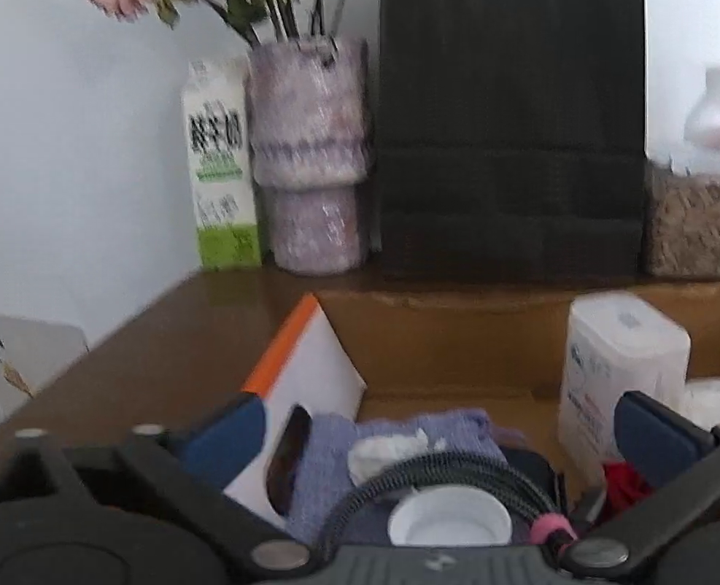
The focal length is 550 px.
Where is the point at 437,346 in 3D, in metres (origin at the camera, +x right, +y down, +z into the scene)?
(0.046, 0.033, 0.327)

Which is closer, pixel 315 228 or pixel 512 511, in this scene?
pixel 512 511

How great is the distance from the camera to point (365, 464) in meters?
0.22

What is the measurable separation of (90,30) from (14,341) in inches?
24.68

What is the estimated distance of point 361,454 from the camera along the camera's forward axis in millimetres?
227

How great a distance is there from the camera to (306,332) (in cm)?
29.5

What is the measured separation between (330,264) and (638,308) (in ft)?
1.23

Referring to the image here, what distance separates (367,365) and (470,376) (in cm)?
6.4

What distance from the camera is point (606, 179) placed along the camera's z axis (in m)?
0.46

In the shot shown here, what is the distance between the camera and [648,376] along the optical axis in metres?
0.21

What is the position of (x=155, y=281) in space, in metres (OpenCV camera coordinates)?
(-0.309, -0.013, 0.779)

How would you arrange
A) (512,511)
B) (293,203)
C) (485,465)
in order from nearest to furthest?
(512,511) < (485,465) < (293,203)

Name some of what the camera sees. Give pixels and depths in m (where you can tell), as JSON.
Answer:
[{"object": "coiled black cable", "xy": [439, 466]}, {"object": "white cap", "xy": [448, 519], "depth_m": 0.188}, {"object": "cardboard box", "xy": [433, 349], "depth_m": 0.328}]

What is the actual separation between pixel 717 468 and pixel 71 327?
0.99m

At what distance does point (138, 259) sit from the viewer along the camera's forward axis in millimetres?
774

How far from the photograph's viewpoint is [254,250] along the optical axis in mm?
612

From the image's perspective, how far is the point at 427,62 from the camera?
18.71 inches

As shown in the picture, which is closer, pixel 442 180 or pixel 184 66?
pixel 442 180
